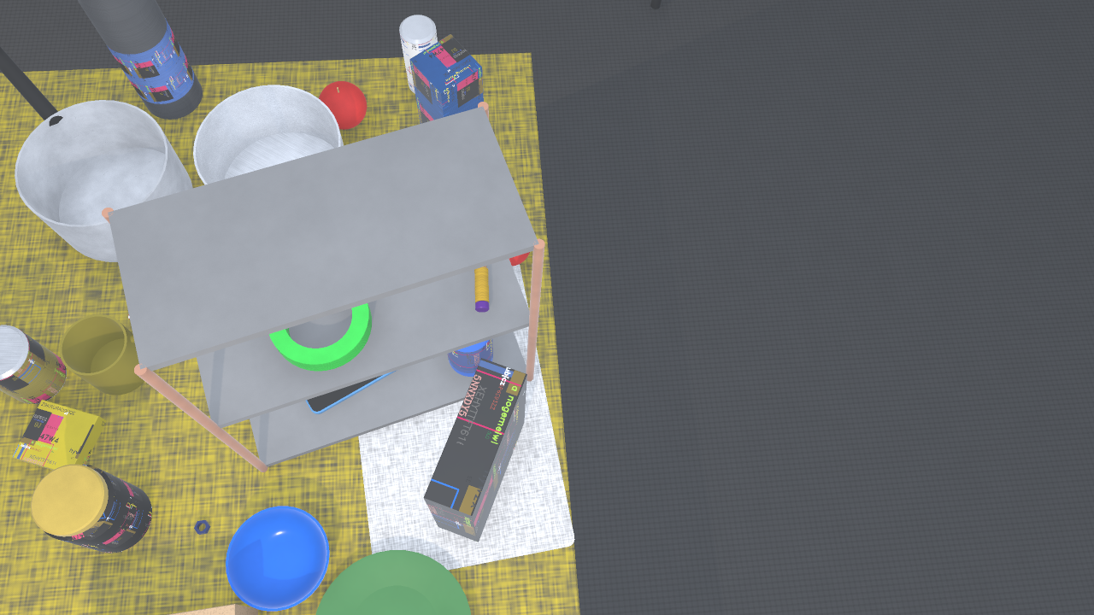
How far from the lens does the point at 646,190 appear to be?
2.26 metres

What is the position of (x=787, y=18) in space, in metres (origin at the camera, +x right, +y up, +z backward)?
(0.689, 0.828, -2.496)

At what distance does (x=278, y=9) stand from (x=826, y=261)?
5.377 ft

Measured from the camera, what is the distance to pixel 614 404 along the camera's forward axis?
2040mm

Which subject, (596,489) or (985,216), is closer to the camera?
(596,489)

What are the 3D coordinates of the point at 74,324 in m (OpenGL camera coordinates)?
(-0.608, -0.021, -1.123)

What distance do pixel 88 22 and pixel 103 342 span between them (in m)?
1.60

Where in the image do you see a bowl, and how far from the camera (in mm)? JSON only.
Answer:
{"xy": [277, 559], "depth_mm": 1102}

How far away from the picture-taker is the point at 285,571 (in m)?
1.10

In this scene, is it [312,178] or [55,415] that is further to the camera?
[55,415]

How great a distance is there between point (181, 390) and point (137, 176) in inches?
13.79

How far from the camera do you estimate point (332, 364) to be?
0.97 m

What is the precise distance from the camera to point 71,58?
2.35 m

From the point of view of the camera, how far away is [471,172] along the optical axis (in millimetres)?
853

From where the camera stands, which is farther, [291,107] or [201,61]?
[201,61]

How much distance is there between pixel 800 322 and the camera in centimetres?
213.8

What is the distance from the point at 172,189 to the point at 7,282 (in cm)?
27.5

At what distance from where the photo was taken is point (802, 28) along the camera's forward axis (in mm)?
2484
